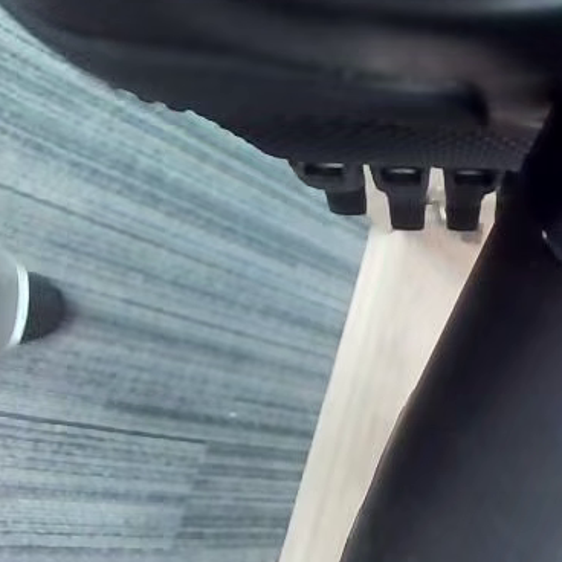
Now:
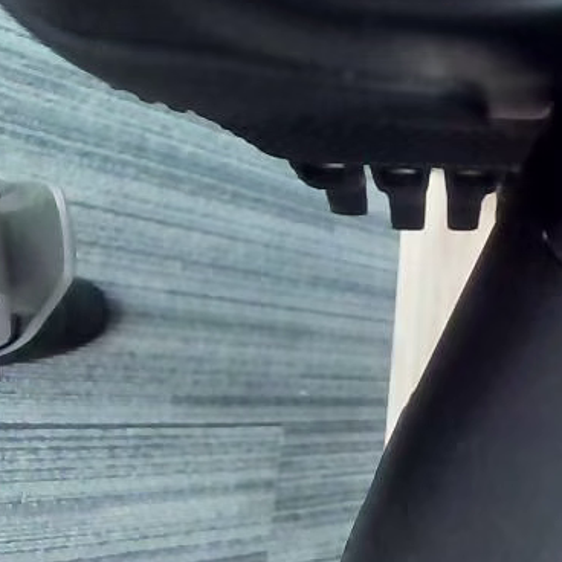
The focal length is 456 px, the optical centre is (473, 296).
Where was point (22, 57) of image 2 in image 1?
[37, 69]
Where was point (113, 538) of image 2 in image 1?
[18, 529]
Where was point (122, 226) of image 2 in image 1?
[96, 235]
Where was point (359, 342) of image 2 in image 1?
[298, 374]
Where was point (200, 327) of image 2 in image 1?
[148, 338]
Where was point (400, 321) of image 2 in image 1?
[342, 360]
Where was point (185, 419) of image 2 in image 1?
[113, 423]
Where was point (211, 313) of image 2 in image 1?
[161, 327]
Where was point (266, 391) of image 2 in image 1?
[197, 408]
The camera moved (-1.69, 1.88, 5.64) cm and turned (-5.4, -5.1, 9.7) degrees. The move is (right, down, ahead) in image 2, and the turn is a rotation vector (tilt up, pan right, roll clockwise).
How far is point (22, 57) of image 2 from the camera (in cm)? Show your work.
In image 1: (37, 69)
Lens distortion: too large to triangulate
Depth by eye ≈ 37.7 cm
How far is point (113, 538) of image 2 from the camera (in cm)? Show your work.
In image 1: (18, 529)
Lens distortion: too large to triangulate
Depth by eye ≈ 38.0 cm
